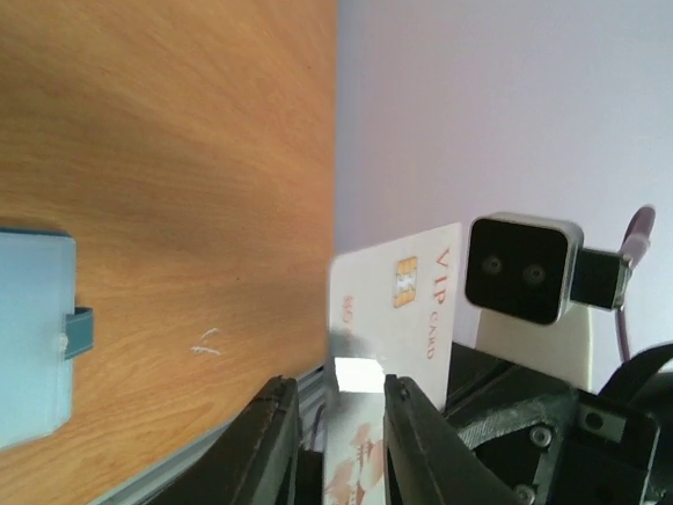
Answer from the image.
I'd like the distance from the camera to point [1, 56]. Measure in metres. Approximately 0.217 m
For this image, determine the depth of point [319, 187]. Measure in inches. Approximately 26.8 in
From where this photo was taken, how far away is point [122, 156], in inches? Approximately 11.6 in
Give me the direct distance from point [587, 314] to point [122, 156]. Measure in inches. Approximately 11.1 in
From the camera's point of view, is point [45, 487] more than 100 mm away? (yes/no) Yes
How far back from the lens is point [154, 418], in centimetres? Approximately 32.7 cm
